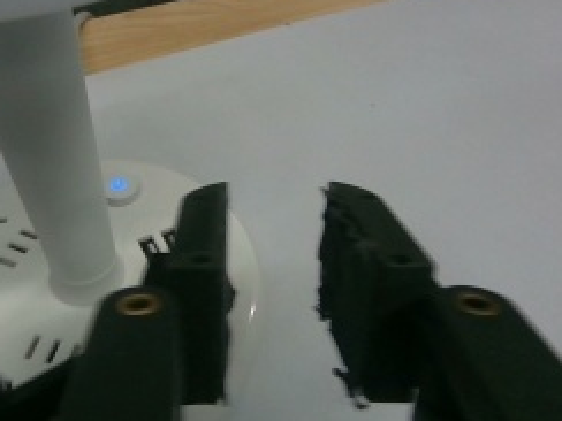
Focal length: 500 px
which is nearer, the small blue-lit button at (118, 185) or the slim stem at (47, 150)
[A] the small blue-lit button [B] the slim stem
B
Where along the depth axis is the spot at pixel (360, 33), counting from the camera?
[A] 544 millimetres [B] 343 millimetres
B
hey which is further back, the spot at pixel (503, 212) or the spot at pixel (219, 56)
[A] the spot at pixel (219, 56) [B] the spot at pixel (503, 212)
A
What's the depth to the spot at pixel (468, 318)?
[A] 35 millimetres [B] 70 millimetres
B
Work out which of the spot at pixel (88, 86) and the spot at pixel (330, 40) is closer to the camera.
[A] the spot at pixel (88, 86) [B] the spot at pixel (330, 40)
A
